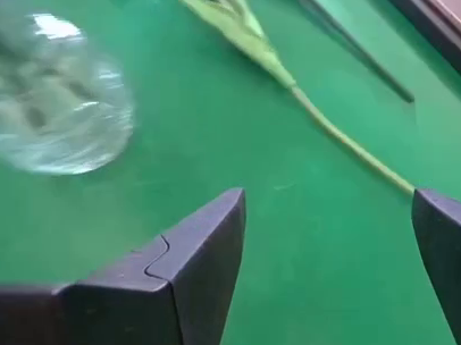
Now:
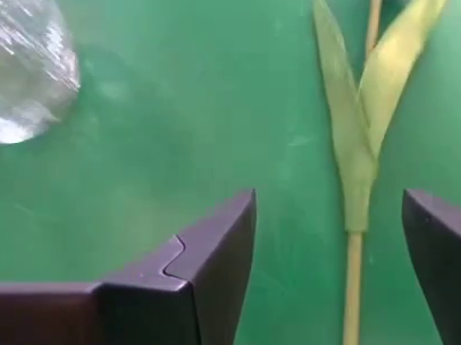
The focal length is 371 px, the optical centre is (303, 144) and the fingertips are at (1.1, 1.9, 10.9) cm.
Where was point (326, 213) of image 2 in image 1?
[301, 243]
